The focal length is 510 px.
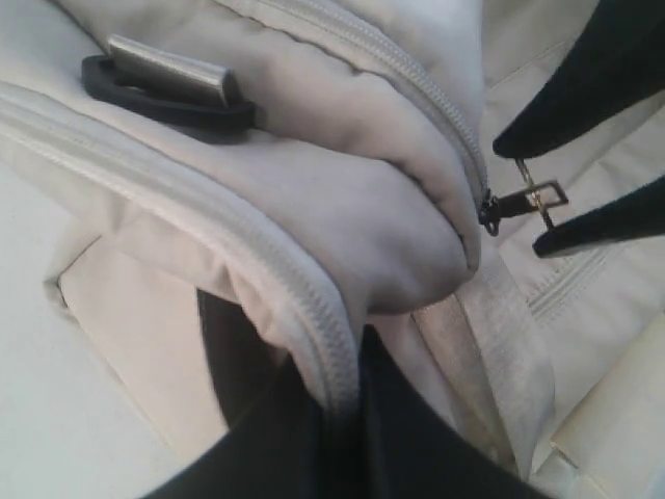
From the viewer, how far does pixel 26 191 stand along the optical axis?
13.85 inches

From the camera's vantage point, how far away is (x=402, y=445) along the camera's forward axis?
71 millimetres

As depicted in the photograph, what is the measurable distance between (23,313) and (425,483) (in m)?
0.332

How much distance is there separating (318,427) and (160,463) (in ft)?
0.866

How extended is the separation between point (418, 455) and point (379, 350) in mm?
33

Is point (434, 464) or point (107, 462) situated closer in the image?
point (434, 464)

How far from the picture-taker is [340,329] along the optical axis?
88 mm

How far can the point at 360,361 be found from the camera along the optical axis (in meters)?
0.096

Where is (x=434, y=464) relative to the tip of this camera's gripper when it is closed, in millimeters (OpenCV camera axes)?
(12, -1, -54)

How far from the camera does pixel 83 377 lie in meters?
0.311

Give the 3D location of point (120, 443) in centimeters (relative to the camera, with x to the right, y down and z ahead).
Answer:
(-12.2, 12.5, 29.9)

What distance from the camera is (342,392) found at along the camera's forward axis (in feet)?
0.285

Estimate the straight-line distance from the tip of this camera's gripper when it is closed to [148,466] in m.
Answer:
0.232

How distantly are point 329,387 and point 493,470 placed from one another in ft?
0.098

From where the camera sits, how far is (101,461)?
29.3cm

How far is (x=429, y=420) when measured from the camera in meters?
0.078

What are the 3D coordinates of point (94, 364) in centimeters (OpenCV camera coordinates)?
(-14.5, 8.5, 31.7)

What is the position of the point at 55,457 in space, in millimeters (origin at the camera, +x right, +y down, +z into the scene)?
(-154, 130, 289)

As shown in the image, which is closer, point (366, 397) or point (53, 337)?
point (366, 397)

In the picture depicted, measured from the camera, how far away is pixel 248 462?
6.7 centimetres

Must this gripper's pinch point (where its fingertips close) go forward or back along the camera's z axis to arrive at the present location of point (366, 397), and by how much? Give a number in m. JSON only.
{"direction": "back", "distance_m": 0.035}

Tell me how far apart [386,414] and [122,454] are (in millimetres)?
272

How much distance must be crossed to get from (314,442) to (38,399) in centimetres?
29.1
